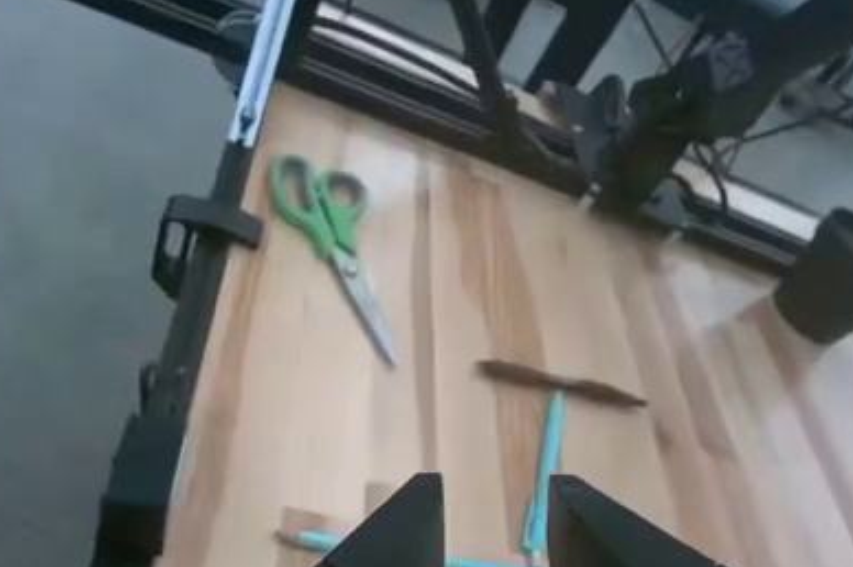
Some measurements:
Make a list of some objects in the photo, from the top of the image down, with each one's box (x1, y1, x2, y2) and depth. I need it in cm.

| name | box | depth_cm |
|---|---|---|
| green scissors | [270, 154, 396, 367] | 51.6 |
| brown wooden stick | [477, 360, 646, 407] | 49.1 |

